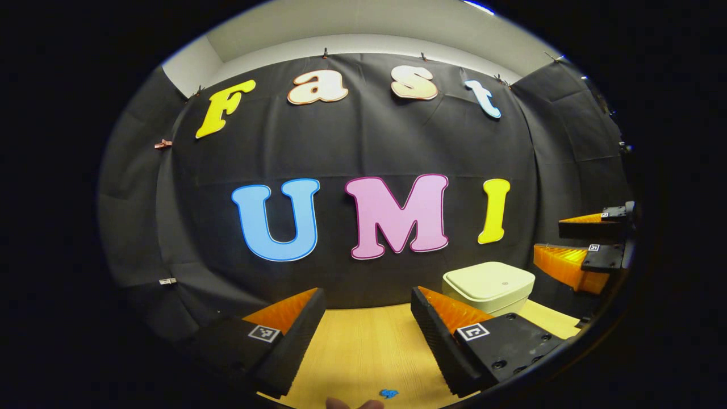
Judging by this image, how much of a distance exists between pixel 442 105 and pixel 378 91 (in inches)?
10.96

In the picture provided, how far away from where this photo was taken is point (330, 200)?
1.893 ft

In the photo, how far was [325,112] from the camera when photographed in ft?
1.872

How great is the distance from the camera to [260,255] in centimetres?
56.8

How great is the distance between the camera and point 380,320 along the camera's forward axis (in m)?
0.586

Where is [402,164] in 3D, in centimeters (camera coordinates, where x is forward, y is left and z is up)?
(58.5, -12.9, 17.5)

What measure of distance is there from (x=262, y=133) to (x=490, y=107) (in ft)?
3.494

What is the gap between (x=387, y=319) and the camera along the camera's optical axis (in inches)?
23.11

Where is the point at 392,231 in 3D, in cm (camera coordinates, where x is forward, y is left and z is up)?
(59.3, -9.5, -8.0)

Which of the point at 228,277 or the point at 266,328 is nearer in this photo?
the point at 266,328

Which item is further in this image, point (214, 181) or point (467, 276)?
point (214, 181)

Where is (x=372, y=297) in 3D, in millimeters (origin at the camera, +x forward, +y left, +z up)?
(648, -35, -393)

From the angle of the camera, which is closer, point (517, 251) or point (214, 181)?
point (214, 181)

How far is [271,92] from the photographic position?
0.560 m

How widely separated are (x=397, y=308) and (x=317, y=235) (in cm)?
48.9

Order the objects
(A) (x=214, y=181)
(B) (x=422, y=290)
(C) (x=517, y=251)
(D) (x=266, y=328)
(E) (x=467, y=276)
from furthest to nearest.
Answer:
1. (C) (x=517, y=251)
2. (A) (x=214, y=181)
3. (E) (x=467, y=276)
4. (B) (x=422, y=290)
5. (D) (x=266, y=328)

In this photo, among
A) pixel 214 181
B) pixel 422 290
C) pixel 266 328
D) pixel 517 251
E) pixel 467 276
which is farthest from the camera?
pixel 517 251

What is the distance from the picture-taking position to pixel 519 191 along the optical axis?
627 mm

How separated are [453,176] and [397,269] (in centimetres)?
44.0

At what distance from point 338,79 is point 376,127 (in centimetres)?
33.1

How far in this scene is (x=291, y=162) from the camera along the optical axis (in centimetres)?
56.7

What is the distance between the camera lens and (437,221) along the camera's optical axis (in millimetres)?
594

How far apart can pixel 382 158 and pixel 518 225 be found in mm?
740
